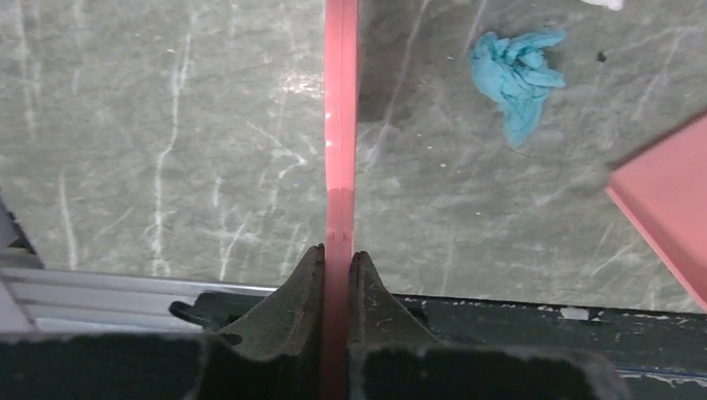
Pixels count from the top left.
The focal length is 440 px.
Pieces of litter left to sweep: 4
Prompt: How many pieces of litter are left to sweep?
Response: 4 pieces

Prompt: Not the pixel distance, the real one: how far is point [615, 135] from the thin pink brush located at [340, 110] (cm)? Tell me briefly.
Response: Best guess: 19.7 cm.

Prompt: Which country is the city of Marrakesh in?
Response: Marrakesh is in Morocco.

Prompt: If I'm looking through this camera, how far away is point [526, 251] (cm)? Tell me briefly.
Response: Roughly 31.2 cm from the viewpoint.

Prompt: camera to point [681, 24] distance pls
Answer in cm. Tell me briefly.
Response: 22.1 cm, roughly.

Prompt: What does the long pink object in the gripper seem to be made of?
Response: Smooth, shiny plastic

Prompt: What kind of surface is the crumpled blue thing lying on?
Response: A grey, marble-patterned floor

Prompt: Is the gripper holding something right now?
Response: Yes, it is holding a long pink object.

